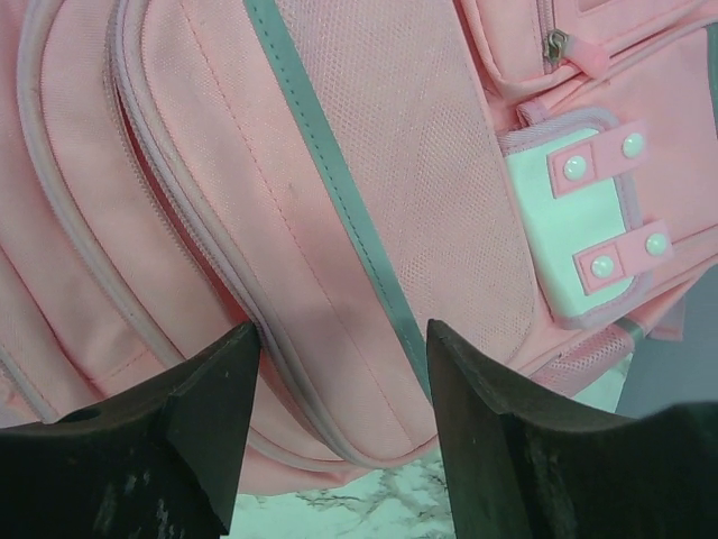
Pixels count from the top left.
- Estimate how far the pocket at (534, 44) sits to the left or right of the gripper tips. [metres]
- Right 0.086 metres.
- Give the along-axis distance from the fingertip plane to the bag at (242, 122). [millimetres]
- 41 millimetres.
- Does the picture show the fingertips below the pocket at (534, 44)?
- Yes.
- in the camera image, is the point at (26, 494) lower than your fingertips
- Yes.
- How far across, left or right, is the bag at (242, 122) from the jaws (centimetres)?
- Left 3.1 centimetres.
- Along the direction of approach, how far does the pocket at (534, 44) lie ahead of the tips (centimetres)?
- 13.0 centimetres.
